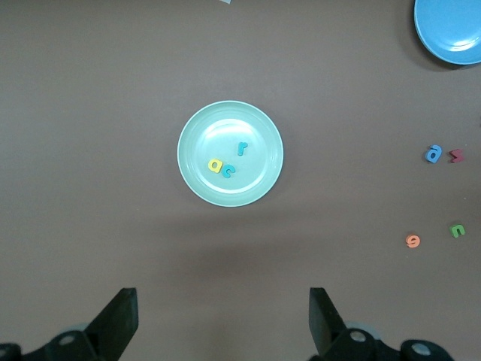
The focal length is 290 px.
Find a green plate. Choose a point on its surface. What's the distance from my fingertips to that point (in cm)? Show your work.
Where the fingertips would meet: pixel (224, 293), depth ≈ 16.4 cm
Green plate: pixel (218, 131), depth ≈ 55.6 cm
Ahead = object depth - fingertip depth = 55.6 - 16.4 = 39.2 cm
Right of the fingertips ≈ -3.7 cm
Down from the fingertips ≈ -16.1 cm
Total distance = sqrt(ahead^2 + right^2 + down^2) = sqrt(39.2^2 + (-3.7)^2 + (-16.1)^2) = 42.5 cm
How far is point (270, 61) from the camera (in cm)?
54.9
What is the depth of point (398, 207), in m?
0.59
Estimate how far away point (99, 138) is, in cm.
55.8
